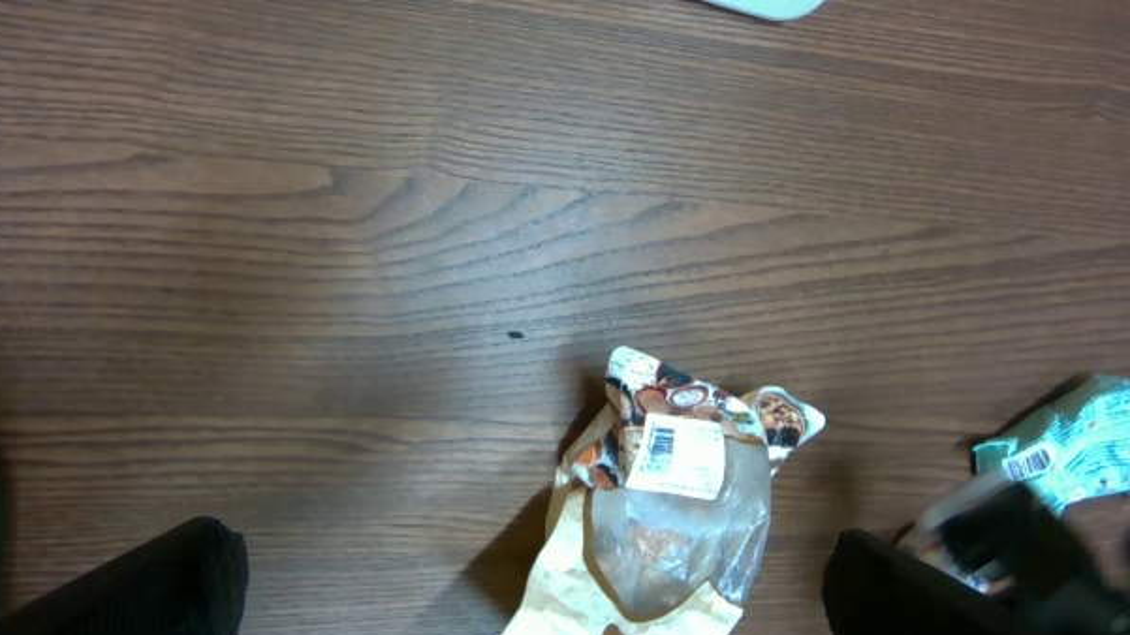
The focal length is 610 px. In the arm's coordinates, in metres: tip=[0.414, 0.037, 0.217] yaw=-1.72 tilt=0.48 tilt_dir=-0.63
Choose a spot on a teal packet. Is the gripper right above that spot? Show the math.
Teal packet: at (1061, 451)
Going straight down, the gripper lands at: (427, 390)
Error right in the image ~ 0.389 m
Error up in the image ~ -0.043 m
Image right, in the arm's axes = (cos(yaw), sin(yaw)) = (cos(-1.72), sin(-1.72)) = (-0.149, -0.989)
Image up, in the arm's axes = (-sin(yaw), cos(yaw)) = (0.989, -0.149)
Move = error right * image right + error up * image up = 0.389 * (-0.149, -0.989) + (-0.043) * (0.989, -0.149) = (-0.100, -0.378) m
New position = tip + move = (0.414, 0.037) + (-0.100, -0.378) = (0.314, -0.341) m
Distance to move = sqrt((-0.100)**2 + (-0.378)**2) = 0.391 m
Lined up (within 0.02 m)? 0.391 >= 0.02, so no
